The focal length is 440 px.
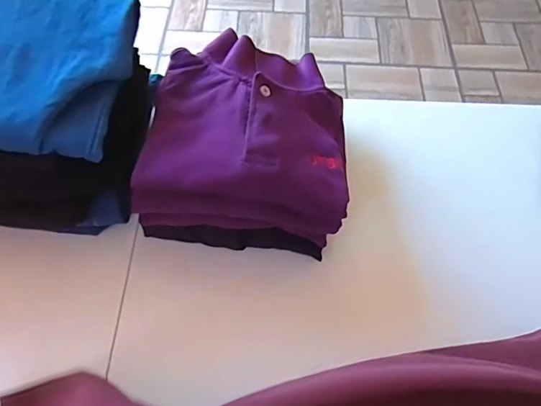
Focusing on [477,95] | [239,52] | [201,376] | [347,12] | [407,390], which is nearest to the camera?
[407,390]

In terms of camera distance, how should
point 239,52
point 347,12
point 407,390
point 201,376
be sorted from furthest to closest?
point 347,12
point 201,376
point 239,52
point 407,390

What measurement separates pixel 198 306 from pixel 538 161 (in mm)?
520

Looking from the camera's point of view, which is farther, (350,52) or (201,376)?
(350,52)

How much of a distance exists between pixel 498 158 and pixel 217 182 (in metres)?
0.421

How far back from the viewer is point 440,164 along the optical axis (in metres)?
0.672

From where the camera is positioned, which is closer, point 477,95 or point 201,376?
point 201,376

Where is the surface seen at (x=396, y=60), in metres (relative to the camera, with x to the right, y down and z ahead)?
(0.520, -0.588, 1.794)

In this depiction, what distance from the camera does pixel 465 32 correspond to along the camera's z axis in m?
1.867

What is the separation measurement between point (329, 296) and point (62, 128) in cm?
38.7

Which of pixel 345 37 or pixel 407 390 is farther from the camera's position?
pixel 345 37

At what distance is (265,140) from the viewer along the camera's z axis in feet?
1.461

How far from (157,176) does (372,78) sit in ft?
4.824

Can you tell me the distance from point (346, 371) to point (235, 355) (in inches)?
8.40

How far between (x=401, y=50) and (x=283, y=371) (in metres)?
1.568

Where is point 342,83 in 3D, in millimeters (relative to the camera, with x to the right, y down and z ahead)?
(276, -459, 1678)

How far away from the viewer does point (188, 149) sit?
1.464 ft

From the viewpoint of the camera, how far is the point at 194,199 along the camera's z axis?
45.5 cm

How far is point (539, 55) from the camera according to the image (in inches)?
71.26

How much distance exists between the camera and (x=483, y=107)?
0.662 meters

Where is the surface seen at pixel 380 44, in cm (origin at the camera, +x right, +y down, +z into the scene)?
(45.9, -65.6, 181.1)

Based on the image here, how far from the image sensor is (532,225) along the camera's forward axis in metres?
0.608

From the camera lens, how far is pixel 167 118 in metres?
0.481
